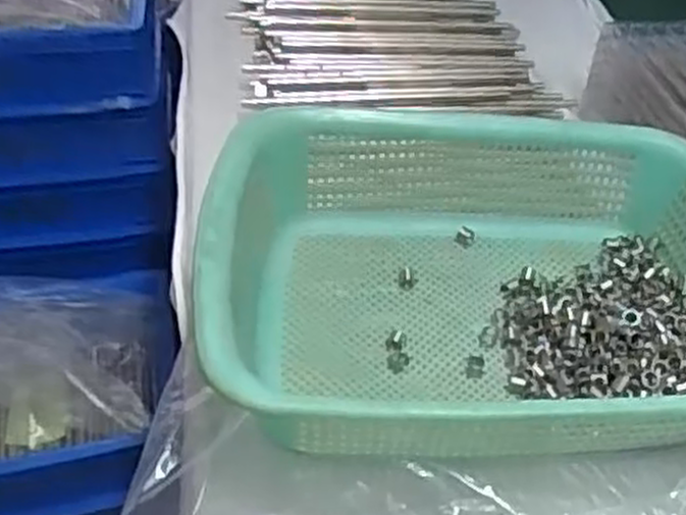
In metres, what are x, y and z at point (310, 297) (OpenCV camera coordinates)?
(-0.016, 0.024, 0.491)

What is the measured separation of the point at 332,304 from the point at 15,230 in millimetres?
886

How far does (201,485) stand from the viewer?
396mm

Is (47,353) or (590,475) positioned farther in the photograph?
(47,353)

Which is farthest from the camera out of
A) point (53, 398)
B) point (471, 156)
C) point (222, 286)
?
point (53, 398)

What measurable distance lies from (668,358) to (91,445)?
72.9cm

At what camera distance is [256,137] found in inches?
19.43

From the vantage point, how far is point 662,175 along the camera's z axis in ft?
1.654

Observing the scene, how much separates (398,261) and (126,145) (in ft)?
2.485

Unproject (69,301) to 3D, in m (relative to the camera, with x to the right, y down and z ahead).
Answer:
(-0.346, 0.060, 1.151)

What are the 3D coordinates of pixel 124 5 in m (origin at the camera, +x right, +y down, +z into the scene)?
(-0.281, -0.335, 1.178)

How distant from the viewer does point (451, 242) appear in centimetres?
52.5

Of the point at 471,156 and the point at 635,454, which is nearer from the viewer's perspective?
the point at 635,454

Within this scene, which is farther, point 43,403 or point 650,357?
point 43,403

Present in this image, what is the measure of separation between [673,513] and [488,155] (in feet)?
0.812

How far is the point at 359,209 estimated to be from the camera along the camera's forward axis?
0.531m

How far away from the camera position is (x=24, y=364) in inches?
40.92

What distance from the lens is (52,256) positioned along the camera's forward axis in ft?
4.194

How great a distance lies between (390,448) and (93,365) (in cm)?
72.9

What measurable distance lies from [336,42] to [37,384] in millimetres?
550

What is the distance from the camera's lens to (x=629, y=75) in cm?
61.3

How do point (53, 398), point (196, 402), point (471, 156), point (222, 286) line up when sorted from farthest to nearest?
1. point (53, 398)
2. point (471, 156)
3. point (196, 402)
4. point (222, 286)

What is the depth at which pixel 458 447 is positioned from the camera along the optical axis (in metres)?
0.398
